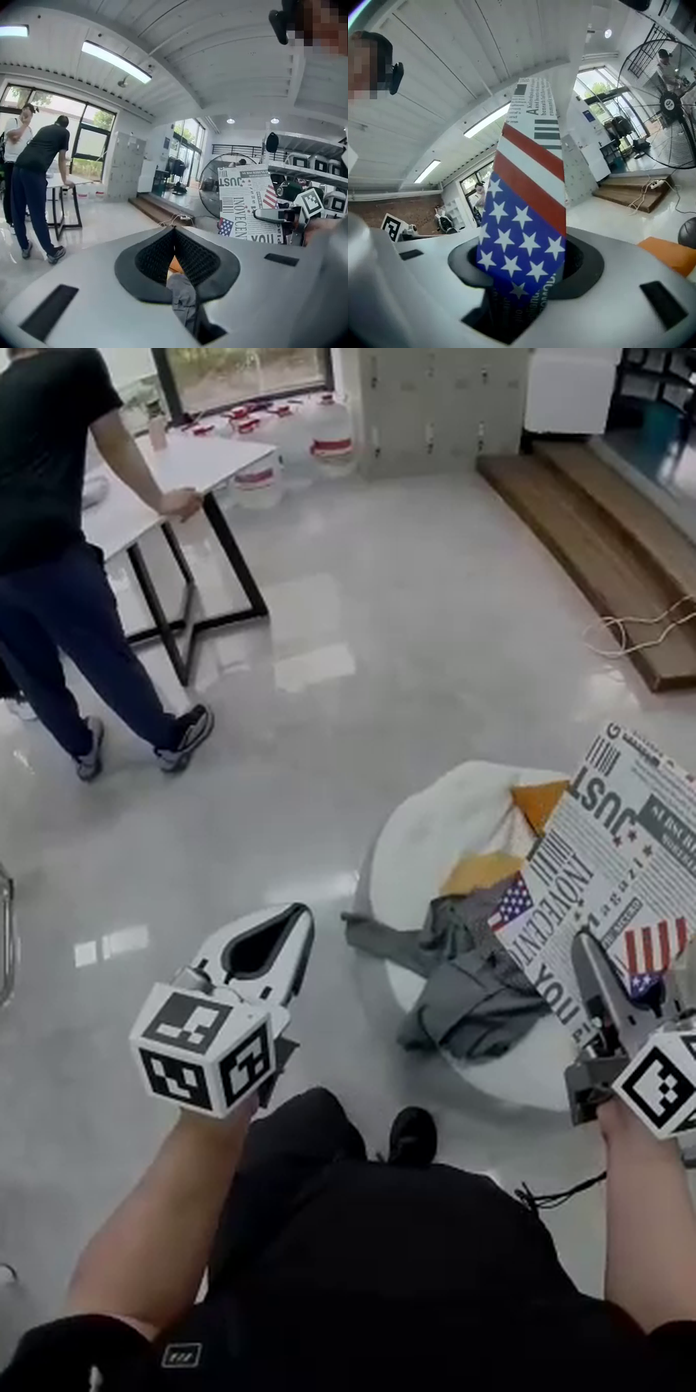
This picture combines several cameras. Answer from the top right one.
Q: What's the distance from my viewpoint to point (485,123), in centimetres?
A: Approx. 189.1 cm.
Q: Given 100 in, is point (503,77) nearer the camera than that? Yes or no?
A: Yes.
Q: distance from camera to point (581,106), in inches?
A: Approx. 121.9 in.
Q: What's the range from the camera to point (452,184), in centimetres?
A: Approx. 387.7 cm.
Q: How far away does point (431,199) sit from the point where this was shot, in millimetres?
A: Approx. 3429 mm.
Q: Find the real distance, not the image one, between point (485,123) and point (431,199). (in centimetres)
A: Approx. 400.2 cm.
